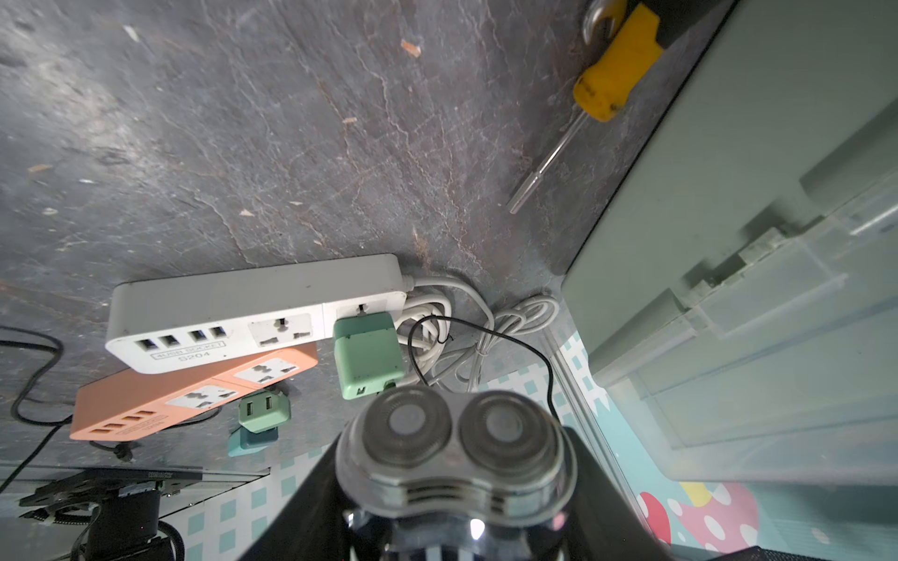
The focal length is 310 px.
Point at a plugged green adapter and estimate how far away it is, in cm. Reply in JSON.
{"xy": [366, 343], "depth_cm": 21.2}
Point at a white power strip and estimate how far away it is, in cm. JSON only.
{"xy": [182, 322], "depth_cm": 16.6}
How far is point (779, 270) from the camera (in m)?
0.151
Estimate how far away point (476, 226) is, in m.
0.242
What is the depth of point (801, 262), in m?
0.143
